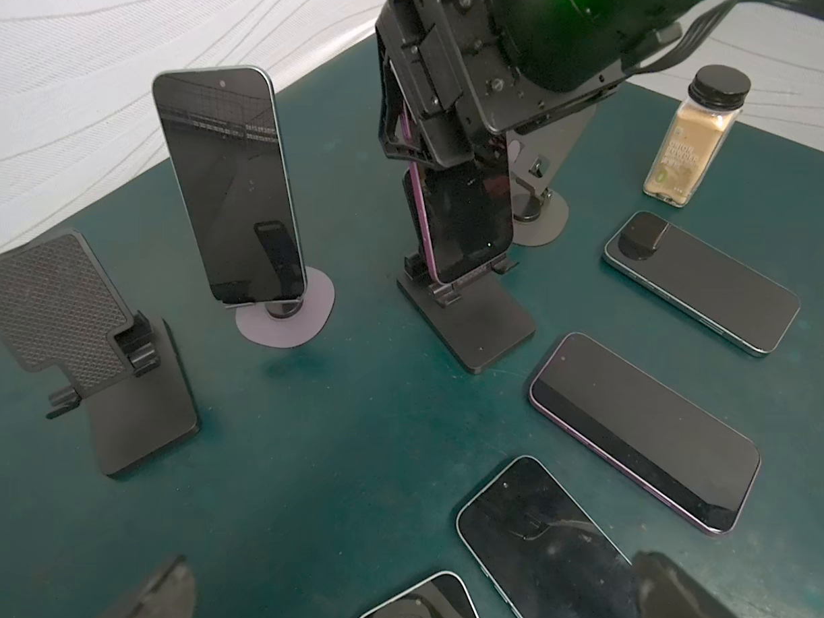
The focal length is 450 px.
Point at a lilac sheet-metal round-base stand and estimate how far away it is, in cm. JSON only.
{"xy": [269, 331], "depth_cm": 38.3}
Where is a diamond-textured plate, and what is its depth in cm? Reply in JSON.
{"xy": [53, 309], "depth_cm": 28.2}
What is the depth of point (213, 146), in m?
0.284
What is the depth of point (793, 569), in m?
0.273
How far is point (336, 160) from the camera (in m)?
0.504
